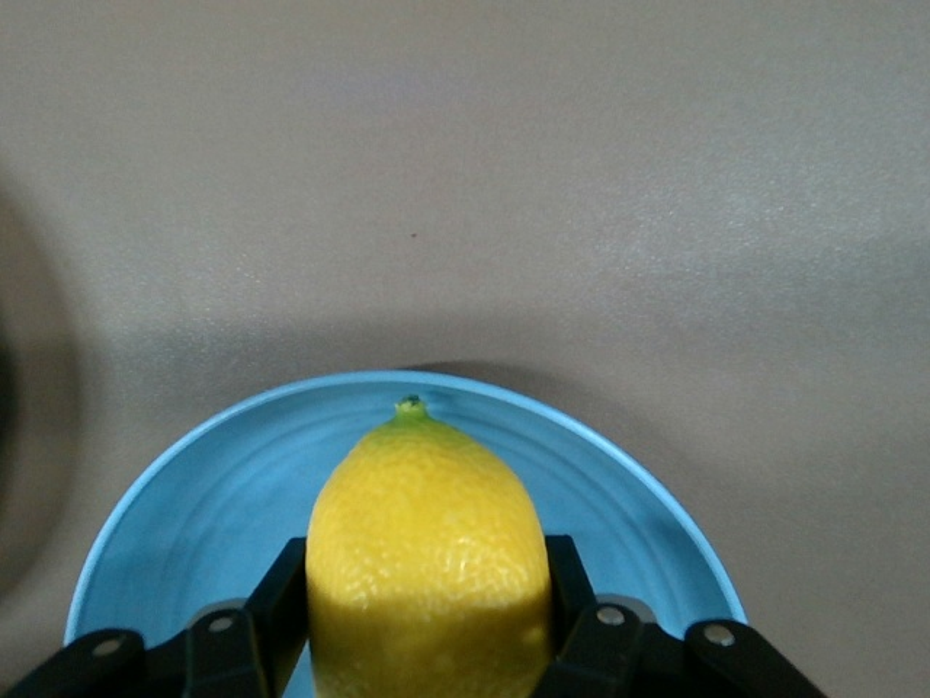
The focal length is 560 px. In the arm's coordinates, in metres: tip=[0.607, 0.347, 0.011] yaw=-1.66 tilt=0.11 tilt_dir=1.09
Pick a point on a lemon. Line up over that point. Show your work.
Lemon: pixel (426, 562)
Where the gripper would land: (431, 556)
Gap right in the picture ≈ 0.007 m
Gap up in the picture ≈ 0.019 m
Picture right, in the arm's axes = (cos(yaw), sin(yaw)) = (cos(-1.66), sin(-1.66)) = (-0.089, -0.996)
Picture up, in the arm's axes = (-sin(yaw), cos(yaw)) = (0.996, -0.089)
Move = gap right × picture right + gap up × picture up = 0.007 × (-0.089, -0.996) + 0.019 × (0.996, -0.089) = (0.018, -0.009) m
New position = tip + move = (0.607, 0.347) + (0.018, -0.009) = (0.625, 0.338) m
Length of the move = √(0.018² + (-0.009)²) = 0.02012 m
Already lined up (within 0.02 m)? 0.02012 ≥ 0.02, so no
